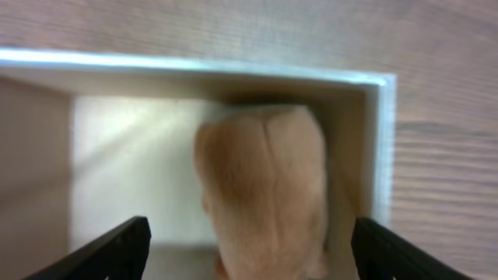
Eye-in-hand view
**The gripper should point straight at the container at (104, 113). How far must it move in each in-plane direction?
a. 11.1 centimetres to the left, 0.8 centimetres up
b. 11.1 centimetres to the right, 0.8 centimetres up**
a

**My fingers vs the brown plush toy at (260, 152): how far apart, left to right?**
0.7 centimetres to the right.

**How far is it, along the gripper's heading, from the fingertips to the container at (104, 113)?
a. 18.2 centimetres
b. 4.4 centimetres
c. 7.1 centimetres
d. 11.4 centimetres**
d

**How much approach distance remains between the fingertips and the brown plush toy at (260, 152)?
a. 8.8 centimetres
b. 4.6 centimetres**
b

